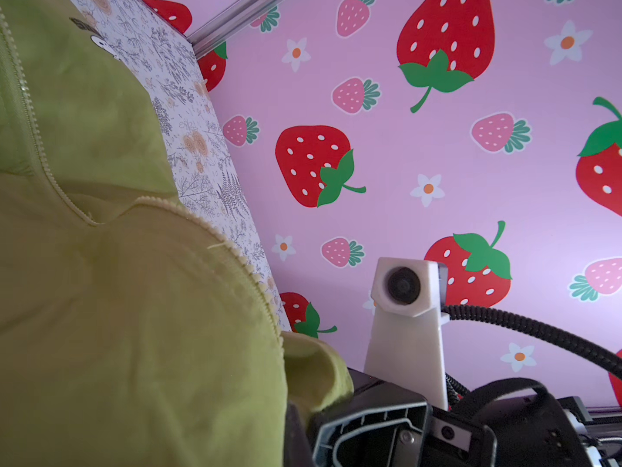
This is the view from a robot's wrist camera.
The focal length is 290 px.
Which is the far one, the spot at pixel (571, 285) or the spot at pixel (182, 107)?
the spot at pixel (571, 285)
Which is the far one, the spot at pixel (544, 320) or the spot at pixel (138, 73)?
the spot at pixel (544, 320)
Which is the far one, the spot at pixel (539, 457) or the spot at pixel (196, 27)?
the spot at pixel (196, 27)
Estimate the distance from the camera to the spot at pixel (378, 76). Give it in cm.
roughly 63.9 cm
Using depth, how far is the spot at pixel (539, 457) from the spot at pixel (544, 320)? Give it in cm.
roughly 56.2 cm
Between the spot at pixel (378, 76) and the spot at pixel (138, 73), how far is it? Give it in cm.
roughly 45.4 cm
